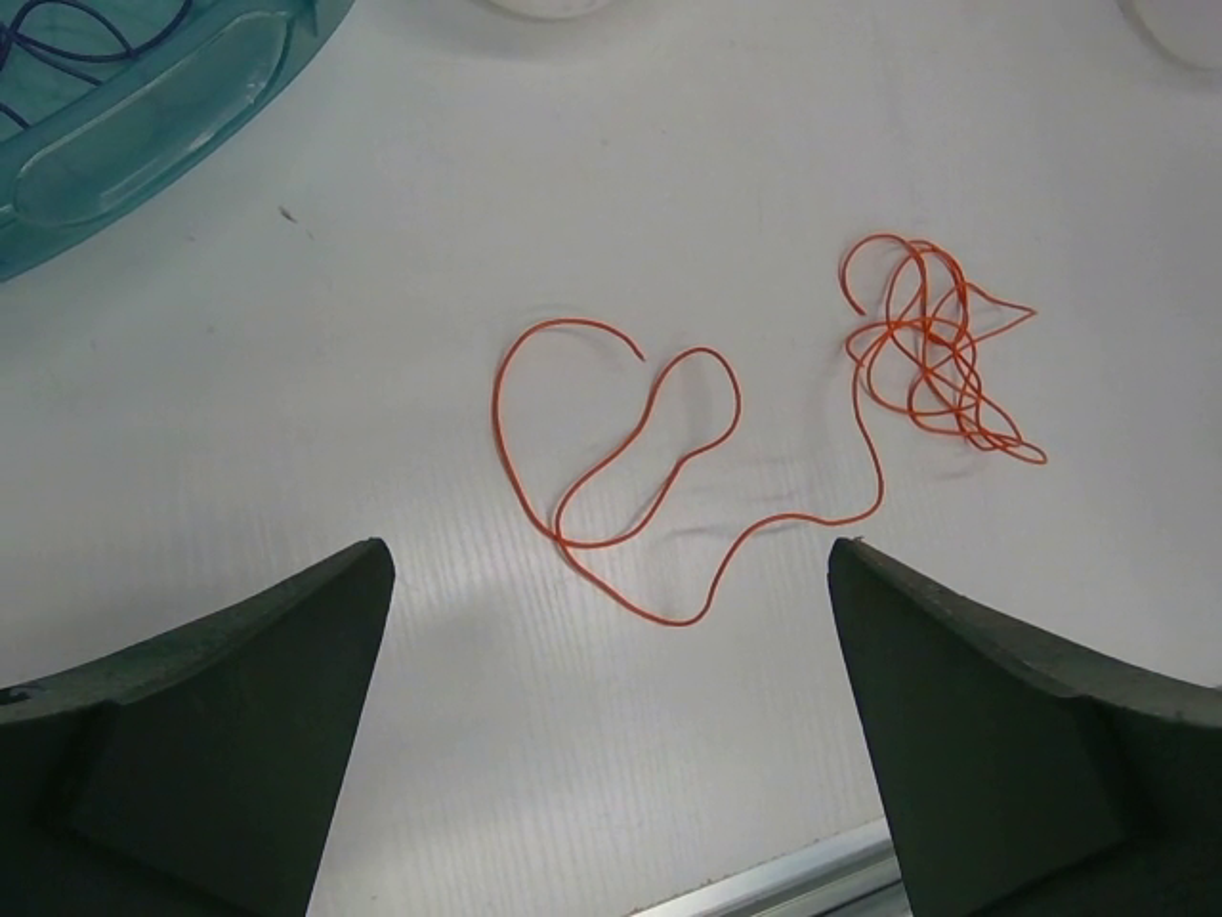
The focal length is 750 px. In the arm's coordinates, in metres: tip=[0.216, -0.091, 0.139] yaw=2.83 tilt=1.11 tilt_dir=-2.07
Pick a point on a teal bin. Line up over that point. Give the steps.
Teal bin: at (121, 90)
Going straight down, the gripper lands at: (487, 583)
Offset right in the picture ≈ -0.108 m
Offset up in the picture ≈ 0.113 m
Picture right, in the arm's axes = (cos(yaw), sin(yaw)) = (cos(2.83), sin(2.83)) = (-0.952, 0.307)
Picture up, in the arm's axes = (-sin(yaw), cos(yaw)) = (-0.307, -0.952)
Move = offset right · picture right + offset up · picture up = -0.108 · (-0.952, 0.307) + 0.113 · (-0.307, -0.952) = (0.068, -0.141) m
Target = tip + move = (0.216, -0.091) + (0.068, -0.141) = (0.284, -0.232) m
Length of the move = √(0.068² + (-0.141)²) = 0.157 m
Lined up to begin with (within 0.02 m)? 0.157 ≥ 0.02, so no
